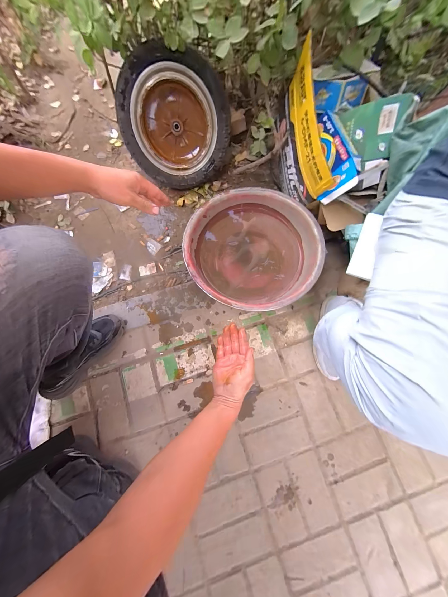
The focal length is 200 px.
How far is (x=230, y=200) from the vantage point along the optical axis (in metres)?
0.645

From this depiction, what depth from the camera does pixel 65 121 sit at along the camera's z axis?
0.877 metres

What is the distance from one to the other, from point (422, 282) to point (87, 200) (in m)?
1.016

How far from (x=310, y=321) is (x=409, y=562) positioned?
0.662 m

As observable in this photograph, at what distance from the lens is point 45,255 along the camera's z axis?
0.805 feet

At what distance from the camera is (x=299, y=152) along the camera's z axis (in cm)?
52.4

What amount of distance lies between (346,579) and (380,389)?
675mm

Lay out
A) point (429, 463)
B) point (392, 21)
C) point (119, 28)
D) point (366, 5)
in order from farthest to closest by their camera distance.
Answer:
point (429, 463), point (119, 28), point (392, 21), point (366, 5)

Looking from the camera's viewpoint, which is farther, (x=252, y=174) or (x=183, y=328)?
(x=252, y=174)

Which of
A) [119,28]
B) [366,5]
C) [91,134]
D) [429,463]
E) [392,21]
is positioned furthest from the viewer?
[91,134]

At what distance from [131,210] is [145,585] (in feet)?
2.943

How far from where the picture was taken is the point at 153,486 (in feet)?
0.861

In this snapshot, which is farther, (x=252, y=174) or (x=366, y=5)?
(x=252, y=174)

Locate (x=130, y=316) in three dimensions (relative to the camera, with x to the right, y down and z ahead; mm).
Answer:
(-308, 58, 645)

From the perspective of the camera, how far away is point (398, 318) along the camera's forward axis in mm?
236

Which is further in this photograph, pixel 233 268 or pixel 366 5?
pixel 233 268

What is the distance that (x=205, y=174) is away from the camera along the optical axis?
0.717 metres

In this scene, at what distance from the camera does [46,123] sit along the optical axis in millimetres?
833

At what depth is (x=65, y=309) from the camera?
0.947 feet

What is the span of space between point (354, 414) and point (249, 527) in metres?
0.425

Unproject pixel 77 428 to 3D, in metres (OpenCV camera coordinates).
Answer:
(-0.419, 0.375, 0.561)

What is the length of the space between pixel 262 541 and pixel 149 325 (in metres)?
0.670

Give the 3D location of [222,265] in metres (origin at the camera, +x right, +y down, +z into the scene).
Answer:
(-0.004, -0.112, 0.671)
